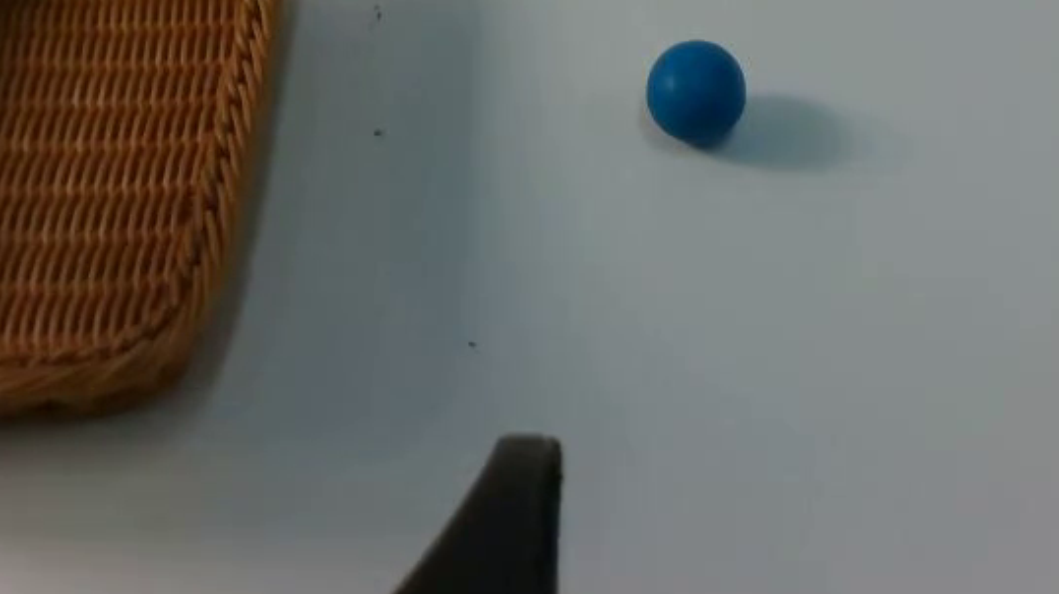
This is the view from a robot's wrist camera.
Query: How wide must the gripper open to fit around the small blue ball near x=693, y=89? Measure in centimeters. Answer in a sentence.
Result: A grasp on the small blue ball near x=693, y=89 requires a jaw opening of about 4.3 cm.
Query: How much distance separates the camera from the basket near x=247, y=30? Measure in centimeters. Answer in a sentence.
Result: The camera is separated from the basket near x=247, y=30 by 48.8 cm.
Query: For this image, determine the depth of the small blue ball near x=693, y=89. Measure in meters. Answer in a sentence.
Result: From the lens, the small blue ball near x=693, y=89 is about 0.491 m away.
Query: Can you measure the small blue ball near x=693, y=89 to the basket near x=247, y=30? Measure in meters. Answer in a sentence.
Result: Measured in 3D, the distance from the small blue ball near x=693, y=89 to the basket near x=247, y=30 is 0.183 m.
